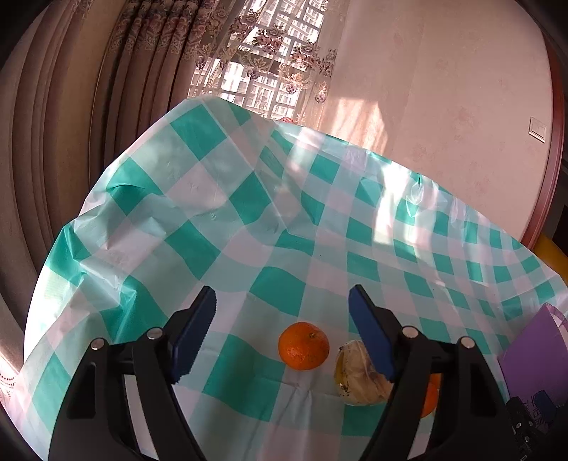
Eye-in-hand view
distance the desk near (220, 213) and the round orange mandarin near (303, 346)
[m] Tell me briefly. Approximately 0.179 m.
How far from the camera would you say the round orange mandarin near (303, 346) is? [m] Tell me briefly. About 0.149 m.
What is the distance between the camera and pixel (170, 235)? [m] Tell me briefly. It's about 0.211 m away.
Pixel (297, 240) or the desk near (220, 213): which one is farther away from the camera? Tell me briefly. The more distant is pixel (297, 240).
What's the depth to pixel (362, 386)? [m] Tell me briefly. 0.122 m.
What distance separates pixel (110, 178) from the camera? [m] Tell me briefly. Estimated at 0.159 m.
